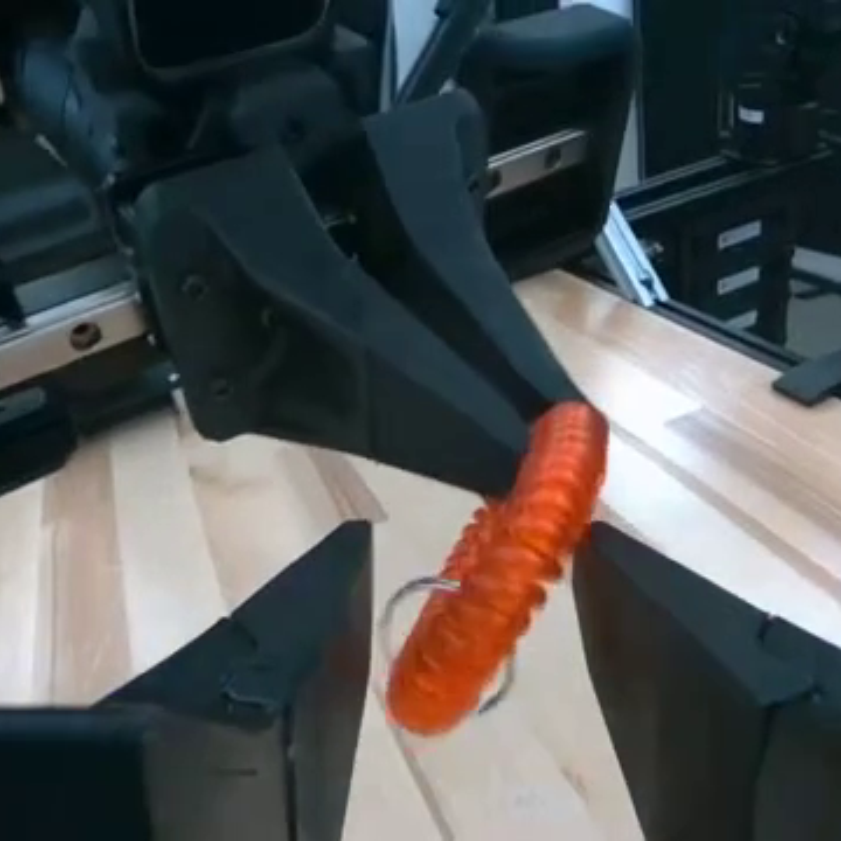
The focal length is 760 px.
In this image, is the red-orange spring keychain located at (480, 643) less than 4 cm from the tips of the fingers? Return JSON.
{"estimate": true}
